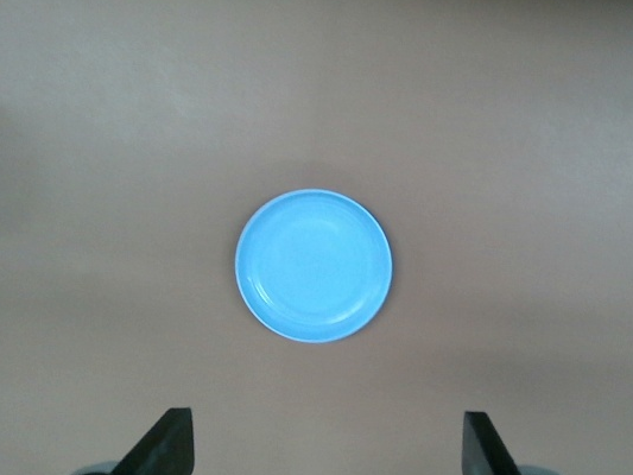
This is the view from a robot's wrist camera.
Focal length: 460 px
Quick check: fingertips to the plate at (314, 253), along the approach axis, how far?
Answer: 17.3 inches
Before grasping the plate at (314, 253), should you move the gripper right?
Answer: no
